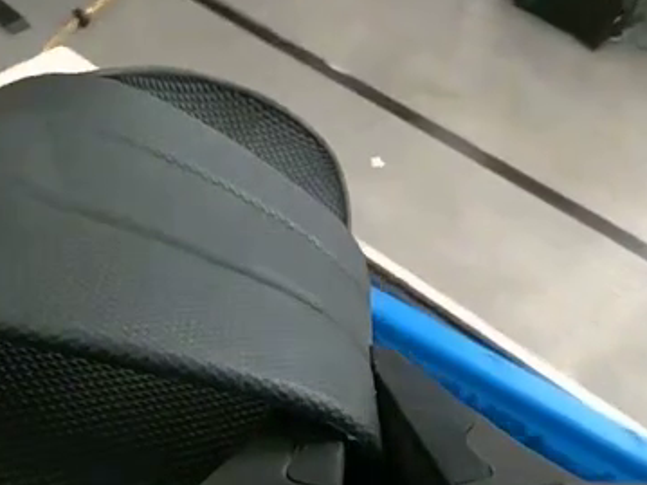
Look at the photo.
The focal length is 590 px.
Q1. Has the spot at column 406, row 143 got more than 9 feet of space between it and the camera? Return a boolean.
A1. False

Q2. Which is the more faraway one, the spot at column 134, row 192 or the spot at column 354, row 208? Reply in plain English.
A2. Looks like the spot at column 354, row 208.

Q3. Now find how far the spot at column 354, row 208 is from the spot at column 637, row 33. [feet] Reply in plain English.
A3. Around 4.9 feet.

